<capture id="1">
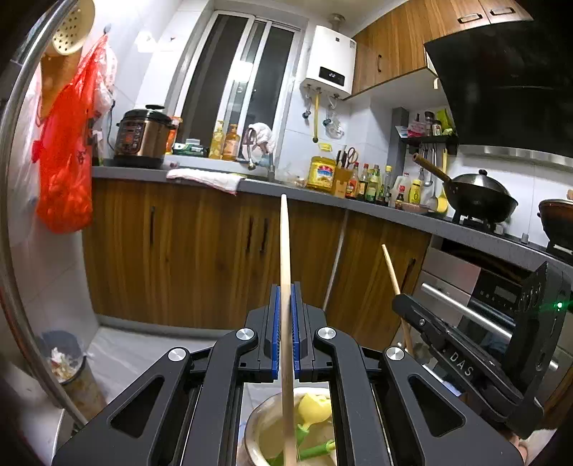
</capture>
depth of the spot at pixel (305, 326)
8.5 cm

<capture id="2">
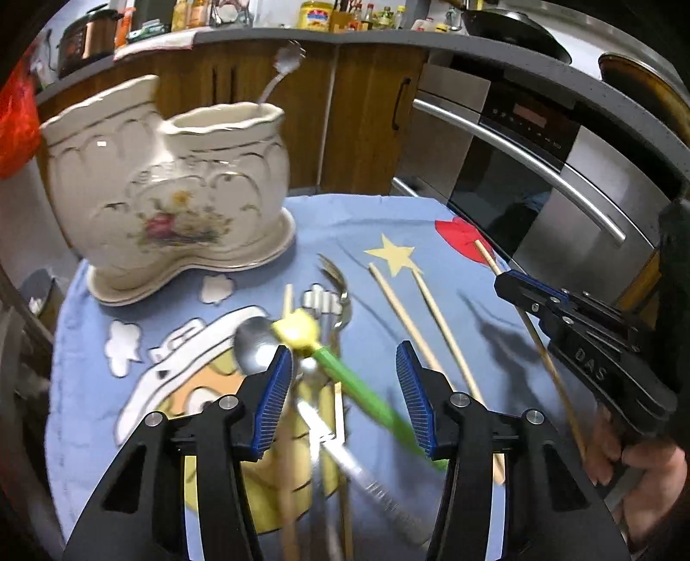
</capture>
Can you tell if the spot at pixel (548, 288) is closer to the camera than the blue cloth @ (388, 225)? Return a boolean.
True

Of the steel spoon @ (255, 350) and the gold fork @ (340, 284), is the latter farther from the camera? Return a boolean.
True

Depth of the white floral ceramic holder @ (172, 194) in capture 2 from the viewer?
12.4 cm

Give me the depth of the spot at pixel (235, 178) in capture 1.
80.2 cm

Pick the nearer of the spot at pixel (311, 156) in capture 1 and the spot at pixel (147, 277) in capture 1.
The spot at pixel (147, 277) in capture 1

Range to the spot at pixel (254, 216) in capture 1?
88.6 cm

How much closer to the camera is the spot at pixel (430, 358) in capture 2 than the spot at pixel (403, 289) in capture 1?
47.7 cm

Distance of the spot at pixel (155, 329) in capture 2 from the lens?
15.2 cm

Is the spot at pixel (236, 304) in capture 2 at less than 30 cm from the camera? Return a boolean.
True

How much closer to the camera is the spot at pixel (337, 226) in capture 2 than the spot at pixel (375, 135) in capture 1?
105.1 cm

